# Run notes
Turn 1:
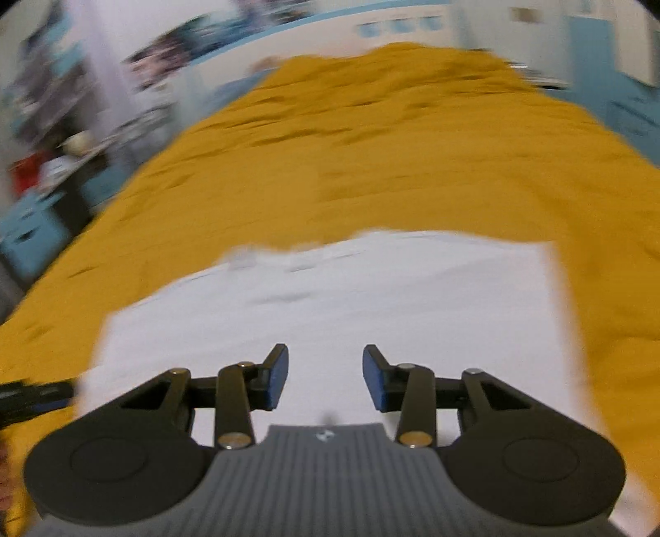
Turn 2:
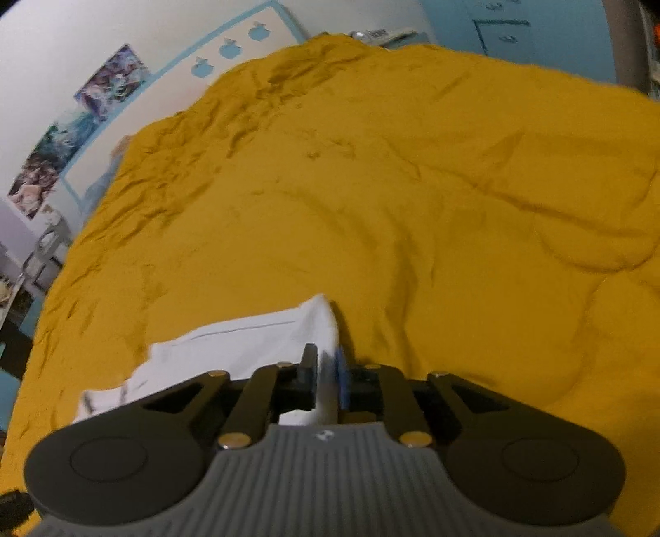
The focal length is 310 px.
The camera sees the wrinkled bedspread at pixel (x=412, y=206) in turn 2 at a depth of 22 centimeters.
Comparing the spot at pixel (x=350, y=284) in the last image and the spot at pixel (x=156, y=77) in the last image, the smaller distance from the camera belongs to the spot at pixel (x=350, y=284) in the last image.
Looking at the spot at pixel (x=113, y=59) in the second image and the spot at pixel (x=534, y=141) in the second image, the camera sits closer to the spot at pixel (x=534, y=141) in the second image.
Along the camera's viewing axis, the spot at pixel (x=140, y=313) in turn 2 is 38 centimeters out.
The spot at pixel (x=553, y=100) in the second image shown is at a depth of 23 centimeters.
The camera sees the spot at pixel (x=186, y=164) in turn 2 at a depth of 89 centimeters.
